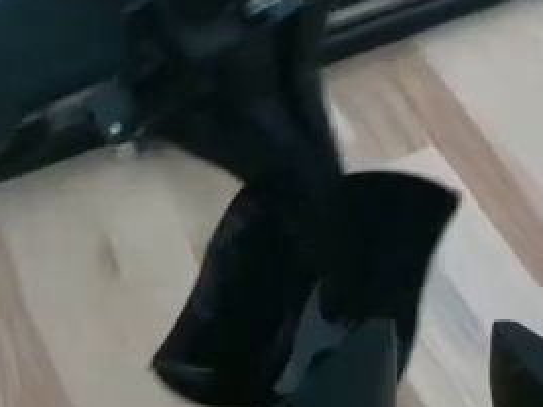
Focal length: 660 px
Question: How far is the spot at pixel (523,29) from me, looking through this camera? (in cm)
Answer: ~49.1 centimeters

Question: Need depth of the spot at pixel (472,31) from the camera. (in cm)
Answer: ~49.7 centimeters

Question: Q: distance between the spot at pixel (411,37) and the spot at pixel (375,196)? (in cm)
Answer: ~32.4 centimeters

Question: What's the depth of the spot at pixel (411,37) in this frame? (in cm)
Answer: ~50.0 centimeters

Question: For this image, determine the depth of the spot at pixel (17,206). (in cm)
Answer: ~45.2 centimeters

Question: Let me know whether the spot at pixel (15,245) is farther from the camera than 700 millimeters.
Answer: no

